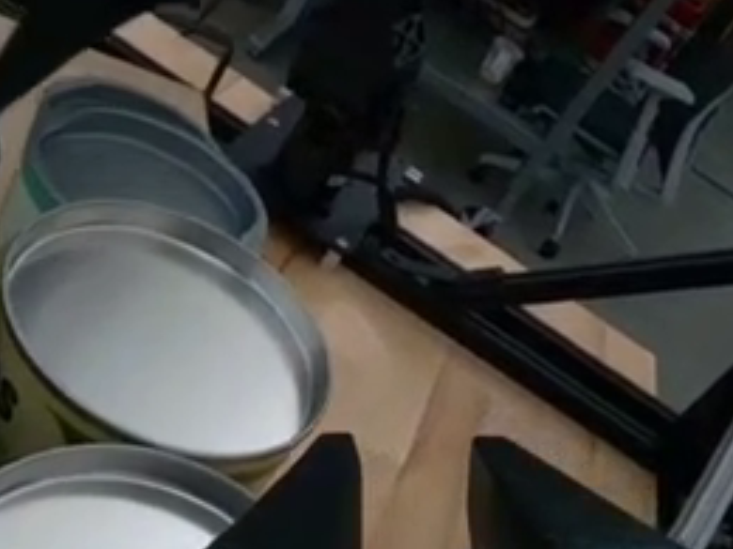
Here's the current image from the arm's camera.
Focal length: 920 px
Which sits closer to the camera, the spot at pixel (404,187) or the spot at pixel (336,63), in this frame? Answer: The spot at pixel (336,63)
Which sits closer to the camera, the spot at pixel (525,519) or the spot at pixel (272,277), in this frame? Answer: The spot at pixel (525,519)
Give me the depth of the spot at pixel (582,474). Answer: 0.668m
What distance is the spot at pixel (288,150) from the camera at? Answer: 0.694m
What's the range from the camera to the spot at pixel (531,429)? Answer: 0.677m
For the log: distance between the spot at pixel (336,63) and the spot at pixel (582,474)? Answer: 0.344m
